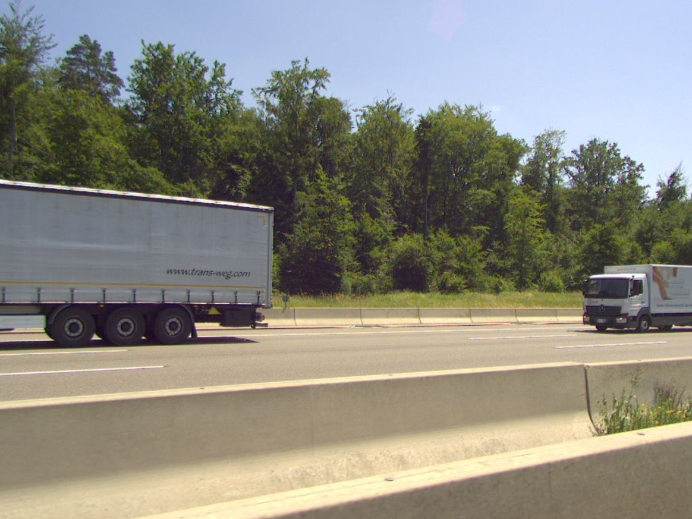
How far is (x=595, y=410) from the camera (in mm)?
5547

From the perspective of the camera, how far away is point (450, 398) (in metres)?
4.70

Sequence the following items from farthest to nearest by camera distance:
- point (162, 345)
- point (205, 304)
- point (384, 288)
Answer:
point (384, 288)
point (205, 304)
point (162, 345)

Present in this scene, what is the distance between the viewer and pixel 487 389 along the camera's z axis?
4955mm

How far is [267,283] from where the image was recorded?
1797 cm

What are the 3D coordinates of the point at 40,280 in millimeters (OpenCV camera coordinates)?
(-7710, 506, 14554)

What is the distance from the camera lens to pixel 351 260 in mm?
55006

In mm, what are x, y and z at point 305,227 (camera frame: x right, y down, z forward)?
(-1312, -955, 18684)

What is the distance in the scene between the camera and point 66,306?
601 inches

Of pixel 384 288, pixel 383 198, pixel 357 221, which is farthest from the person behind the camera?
pixel 383 198

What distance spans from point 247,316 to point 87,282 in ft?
19.3

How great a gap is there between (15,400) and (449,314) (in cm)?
2525

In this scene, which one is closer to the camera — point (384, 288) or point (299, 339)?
point (299, 339)

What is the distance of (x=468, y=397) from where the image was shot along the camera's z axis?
481cm

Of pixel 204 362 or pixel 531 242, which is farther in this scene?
pixel 531 242

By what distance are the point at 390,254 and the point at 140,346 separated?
47.1 m

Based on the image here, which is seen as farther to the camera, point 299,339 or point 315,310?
point 315,310

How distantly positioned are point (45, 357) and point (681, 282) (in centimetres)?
2709

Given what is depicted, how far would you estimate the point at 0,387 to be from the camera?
8.35 m

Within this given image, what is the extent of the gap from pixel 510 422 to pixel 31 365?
9423 millimetres

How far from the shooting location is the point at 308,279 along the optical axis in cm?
1872

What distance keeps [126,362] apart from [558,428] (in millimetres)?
8706

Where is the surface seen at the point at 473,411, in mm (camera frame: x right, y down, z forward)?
(1052, 1212, 4821)
